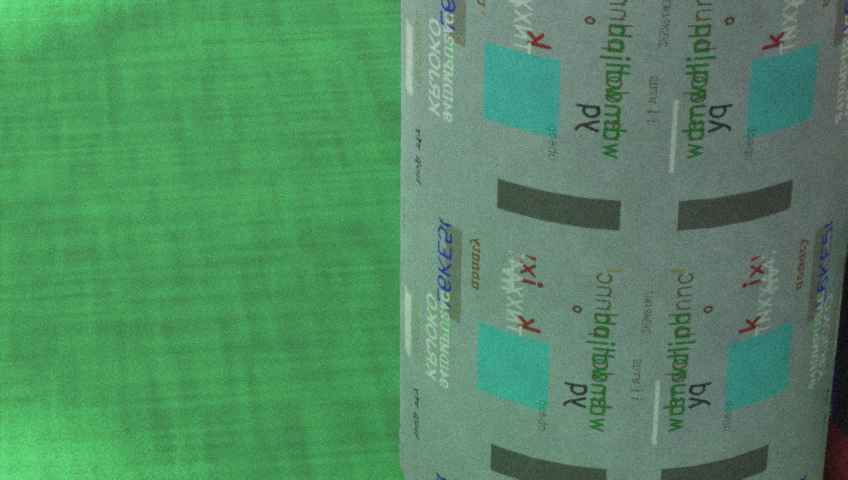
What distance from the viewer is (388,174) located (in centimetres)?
60.3

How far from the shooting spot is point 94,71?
654 millimetres

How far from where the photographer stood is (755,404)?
43.8 cm

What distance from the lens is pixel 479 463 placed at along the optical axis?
1.470ft

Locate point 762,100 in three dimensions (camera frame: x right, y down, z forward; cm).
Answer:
(5.6, -2.3, 40.6)

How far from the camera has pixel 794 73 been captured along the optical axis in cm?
40.7

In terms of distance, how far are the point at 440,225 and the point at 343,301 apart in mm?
118

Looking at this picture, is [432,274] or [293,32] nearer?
[432,274]

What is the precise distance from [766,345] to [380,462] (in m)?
0.096

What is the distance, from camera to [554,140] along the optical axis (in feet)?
1.340

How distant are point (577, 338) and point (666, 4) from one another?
0.213 ft

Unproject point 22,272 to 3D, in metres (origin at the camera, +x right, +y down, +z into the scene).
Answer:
(-0.092, 0.007, 0.559)

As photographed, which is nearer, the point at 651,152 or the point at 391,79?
the point at 651,152

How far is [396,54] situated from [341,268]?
0.389 ft

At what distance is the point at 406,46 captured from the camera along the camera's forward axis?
17.02 inches

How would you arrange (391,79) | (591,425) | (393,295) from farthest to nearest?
1. (391,79)
2. (393,295)
3. (591,425)

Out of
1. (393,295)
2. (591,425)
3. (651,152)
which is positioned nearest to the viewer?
(651,152)

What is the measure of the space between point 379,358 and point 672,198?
132mm

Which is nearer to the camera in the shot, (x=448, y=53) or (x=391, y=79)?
(x=448, y=53)

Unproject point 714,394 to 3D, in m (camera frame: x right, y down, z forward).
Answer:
(0.051, 0.027, 0.432)

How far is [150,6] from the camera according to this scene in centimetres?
69.3

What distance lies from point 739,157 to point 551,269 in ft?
0.124

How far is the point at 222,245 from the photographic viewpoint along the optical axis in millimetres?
571
